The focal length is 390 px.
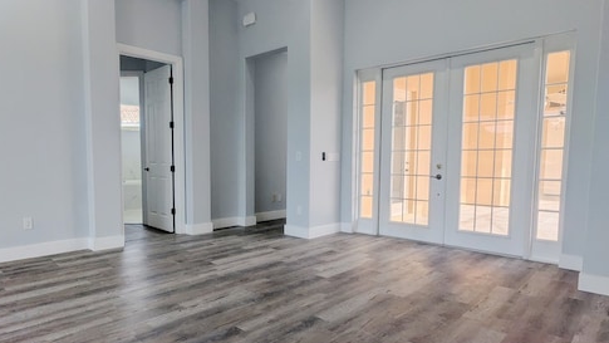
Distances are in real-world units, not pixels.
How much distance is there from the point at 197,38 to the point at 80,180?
250cm

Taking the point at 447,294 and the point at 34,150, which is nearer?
the point at 447,294

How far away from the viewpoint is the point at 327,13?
17.7 ft

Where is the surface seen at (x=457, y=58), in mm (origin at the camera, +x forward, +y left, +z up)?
(4839, -1788, 1330)

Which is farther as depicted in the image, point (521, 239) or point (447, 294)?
point (521, 239)

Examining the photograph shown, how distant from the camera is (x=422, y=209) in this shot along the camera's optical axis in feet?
17.0

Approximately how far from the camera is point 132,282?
3272mm

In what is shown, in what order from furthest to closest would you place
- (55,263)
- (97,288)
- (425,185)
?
1. (425,185)
2. (55,263)
3. (97,288)

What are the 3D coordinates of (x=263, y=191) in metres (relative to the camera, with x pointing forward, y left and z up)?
(6.75, 0.74, -0.36)

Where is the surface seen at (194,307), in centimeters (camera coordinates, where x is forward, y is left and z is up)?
(276, 82, -100)

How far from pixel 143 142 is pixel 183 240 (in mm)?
1991

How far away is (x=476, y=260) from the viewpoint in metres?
4.29

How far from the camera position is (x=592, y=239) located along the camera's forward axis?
11.3ft

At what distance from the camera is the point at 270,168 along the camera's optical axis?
22.7 ft

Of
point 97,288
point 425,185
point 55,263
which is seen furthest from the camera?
point 425,185

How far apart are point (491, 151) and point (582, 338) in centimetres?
249

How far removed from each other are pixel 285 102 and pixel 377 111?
215cm

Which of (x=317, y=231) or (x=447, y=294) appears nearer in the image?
(x=447, y=294)

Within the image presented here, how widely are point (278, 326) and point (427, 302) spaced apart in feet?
4.02

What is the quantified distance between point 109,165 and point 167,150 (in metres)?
1.13

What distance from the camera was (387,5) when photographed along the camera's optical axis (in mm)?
5277

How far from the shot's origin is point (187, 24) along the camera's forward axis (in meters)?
5.30

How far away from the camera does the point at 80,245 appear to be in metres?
4.34
